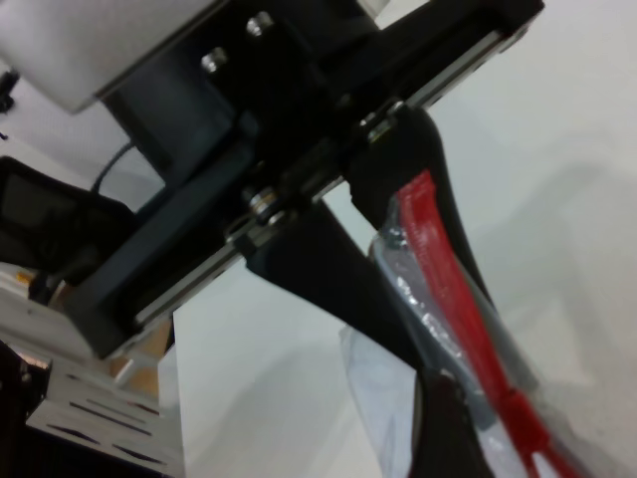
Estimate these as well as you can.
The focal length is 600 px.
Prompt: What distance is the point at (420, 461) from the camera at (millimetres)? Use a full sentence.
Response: The point at (420, 461) lies at roughly 89 mm from the camera.

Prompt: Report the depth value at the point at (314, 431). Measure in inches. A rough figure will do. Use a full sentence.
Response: The camera is separated from the point at (314, 431) by 15 in.

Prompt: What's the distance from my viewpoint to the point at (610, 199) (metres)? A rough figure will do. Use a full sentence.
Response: The estimated depth of the point at (610, 199) from the camera is 0.29 m.

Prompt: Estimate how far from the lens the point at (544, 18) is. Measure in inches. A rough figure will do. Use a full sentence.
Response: The camera sees the point at (544, 18) at a depth of 15 in.

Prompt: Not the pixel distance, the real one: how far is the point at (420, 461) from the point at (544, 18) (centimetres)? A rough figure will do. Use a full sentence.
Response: The segment joining the point at (420, 461) and the point at (544, 18) has a length of 38 cm.

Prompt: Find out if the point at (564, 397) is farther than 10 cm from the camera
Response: yes

